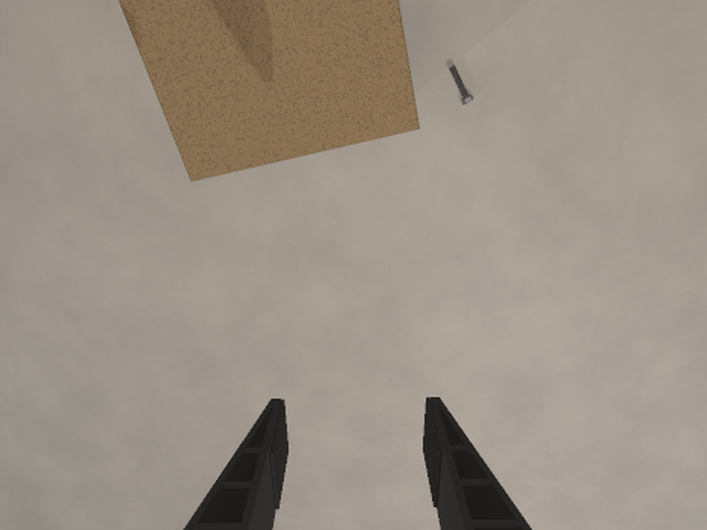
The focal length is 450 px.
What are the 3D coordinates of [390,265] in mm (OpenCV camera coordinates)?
(27, 0, 320)

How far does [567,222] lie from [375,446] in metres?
0.250

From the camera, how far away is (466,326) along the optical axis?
34.2 cm

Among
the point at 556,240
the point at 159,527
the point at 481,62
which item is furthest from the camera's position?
the point at 159,527

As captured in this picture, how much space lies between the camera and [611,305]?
0.330m

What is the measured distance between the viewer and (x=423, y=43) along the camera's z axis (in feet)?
0.841

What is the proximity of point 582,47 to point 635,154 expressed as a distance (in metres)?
0.077

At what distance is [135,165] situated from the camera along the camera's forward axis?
294 millimetres

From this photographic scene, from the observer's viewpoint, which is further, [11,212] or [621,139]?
[11,212]

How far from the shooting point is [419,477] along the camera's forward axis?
1.370 ft

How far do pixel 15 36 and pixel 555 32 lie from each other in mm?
312

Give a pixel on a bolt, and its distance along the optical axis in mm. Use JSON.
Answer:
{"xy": [461, 85], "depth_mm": 262}

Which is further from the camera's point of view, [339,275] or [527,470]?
[527,470]

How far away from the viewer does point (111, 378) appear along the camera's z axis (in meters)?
0.375

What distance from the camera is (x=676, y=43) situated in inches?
9.94

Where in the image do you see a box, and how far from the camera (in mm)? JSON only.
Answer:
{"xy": [271, 62], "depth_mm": 177}

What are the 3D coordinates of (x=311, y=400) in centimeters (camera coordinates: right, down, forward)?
(-3.5, 11.6, 38.0)

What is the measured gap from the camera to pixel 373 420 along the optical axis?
38.7 centimetres

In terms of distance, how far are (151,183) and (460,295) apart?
22.9 cm
